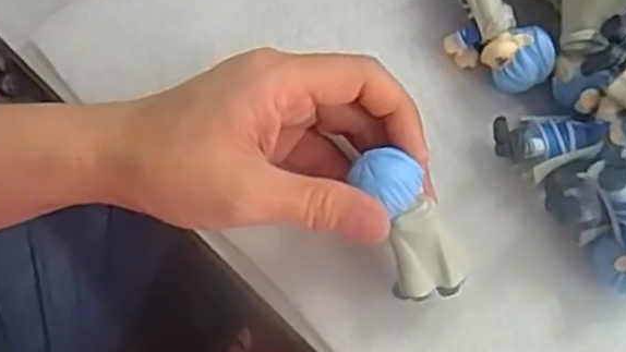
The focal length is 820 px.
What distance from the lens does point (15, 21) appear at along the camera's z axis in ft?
1.16

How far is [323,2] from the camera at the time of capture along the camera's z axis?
1.185 ft

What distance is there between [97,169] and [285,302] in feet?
0.31

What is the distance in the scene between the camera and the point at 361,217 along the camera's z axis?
29.1cm

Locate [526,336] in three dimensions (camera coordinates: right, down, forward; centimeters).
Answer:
(8.5, 6.4, 33.7)

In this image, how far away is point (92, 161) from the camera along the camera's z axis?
29.2 cm

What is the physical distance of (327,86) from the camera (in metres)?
0.29

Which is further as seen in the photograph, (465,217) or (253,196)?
(465,217)

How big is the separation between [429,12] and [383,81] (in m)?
0.09

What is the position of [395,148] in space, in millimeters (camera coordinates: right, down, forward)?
(30, -10, 300)

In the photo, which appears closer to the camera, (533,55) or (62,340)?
(533,55)

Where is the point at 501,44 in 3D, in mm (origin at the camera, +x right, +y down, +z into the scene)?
(76, -54, 337)

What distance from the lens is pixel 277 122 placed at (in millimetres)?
290

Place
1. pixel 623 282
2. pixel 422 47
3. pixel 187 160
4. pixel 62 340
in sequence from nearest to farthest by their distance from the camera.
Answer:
pixel 187 160, pixel 623 282, pixel 422 47, pixel 62 340

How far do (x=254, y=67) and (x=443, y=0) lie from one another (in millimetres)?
116

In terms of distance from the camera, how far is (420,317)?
33.6 centimetres

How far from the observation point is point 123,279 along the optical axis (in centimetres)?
55.7

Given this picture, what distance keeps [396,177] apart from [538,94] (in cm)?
9.2

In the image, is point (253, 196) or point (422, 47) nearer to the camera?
point (253, 196)

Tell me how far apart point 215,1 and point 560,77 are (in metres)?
0.15

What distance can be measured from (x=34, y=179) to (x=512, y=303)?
195 mm

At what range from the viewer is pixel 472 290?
34.0cm

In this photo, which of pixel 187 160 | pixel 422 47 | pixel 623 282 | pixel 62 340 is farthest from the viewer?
pixel 62 340
